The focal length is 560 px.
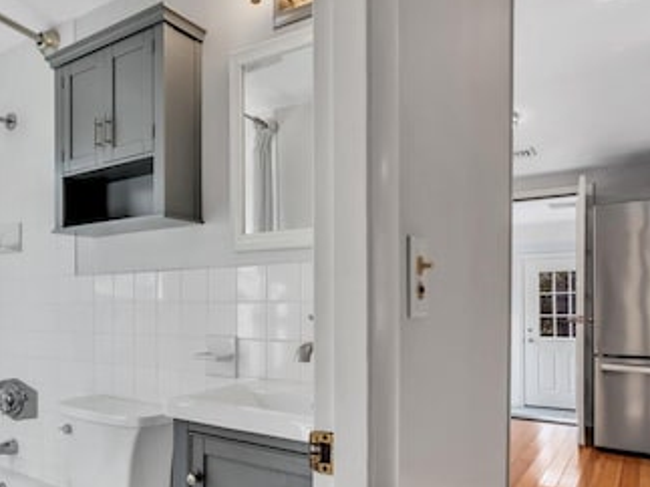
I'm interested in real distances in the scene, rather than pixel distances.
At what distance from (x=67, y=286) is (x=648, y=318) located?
13.2 ft

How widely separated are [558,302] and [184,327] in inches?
244

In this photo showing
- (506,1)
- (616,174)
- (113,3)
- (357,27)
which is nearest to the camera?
(357,27)

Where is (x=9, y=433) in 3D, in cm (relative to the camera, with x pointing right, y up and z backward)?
(-150, -90, -238)

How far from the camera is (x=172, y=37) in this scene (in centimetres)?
191

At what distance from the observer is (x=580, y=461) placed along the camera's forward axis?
4255 mm

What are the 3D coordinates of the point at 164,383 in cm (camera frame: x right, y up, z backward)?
(-60, -52, -198)

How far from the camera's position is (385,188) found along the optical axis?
79 centimetres

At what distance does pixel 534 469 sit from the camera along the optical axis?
398 cm

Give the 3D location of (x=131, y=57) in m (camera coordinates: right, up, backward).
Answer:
(-0.67, 0.64, -1.94)

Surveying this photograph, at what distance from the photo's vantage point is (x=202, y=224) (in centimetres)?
198

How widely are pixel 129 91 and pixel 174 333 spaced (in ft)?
2.84

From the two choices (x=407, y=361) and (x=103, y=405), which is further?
(x=103, y=405)

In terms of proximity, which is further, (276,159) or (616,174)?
(616,174)

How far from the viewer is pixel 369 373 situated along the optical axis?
0.74 meters

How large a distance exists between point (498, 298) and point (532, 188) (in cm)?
433

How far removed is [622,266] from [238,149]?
3.62 meters

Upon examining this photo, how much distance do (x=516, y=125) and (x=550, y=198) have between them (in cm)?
142

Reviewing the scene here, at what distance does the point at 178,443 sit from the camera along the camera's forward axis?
1423 mm

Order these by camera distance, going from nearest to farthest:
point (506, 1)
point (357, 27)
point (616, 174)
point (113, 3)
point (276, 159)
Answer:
1. point (357, 27)
2. point (506, 1)
3. point (276, 159)
4. point (113, 3)
5. point (616, 174)

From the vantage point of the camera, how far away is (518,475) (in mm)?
3824

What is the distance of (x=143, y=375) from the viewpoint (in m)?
2.02

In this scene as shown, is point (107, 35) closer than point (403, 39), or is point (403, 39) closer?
point (403, 39)
